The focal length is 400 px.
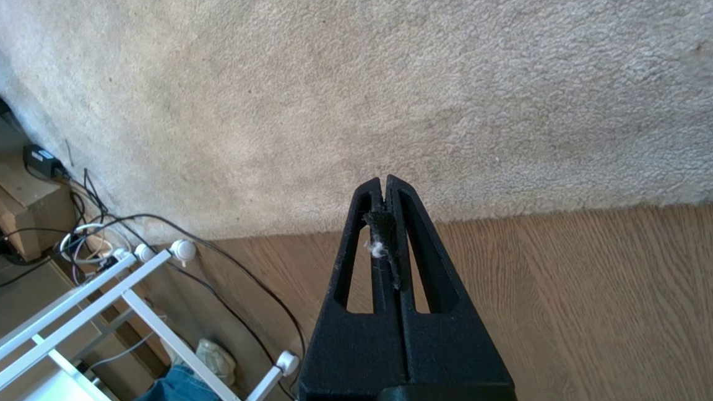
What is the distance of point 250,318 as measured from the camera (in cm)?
92.8

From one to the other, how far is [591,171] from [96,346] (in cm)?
195.3

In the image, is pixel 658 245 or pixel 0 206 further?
pixel 0 206

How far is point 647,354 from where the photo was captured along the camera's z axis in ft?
1.28

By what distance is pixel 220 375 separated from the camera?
3.874 ft

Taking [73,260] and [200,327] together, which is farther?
[200,327]

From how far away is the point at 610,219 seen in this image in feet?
1.10

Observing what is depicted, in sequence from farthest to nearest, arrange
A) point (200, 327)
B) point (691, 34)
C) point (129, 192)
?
point (200, 327), point (129, 192), point (691, 34)

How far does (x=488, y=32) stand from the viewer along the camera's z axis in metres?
0.30

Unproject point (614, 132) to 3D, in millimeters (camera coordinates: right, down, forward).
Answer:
(187, -49, 292)

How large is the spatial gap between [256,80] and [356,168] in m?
0.16

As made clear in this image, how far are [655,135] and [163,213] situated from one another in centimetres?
84.8

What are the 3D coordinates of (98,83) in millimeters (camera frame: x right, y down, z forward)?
(-449, -204, 685)

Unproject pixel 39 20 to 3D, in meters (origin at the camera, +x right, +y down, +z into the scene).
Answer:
(-0.539, -0.307, 0.670)

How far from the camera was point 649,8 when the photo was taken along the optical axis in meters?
0.24

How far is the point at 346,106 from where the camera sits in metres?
0.42

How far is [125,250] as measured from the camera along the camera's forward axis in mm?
1156

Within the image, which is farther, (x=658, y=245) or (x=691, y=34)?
(x=658, y=245)

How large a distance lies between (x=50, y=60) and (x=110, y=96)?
176 mm

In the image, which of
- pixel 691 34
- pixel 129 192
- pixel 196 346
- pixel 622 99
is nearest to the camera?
pixel 691 34

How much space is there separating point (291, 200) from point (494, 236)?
0.920ft

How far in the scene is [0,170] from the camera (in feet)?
3.41
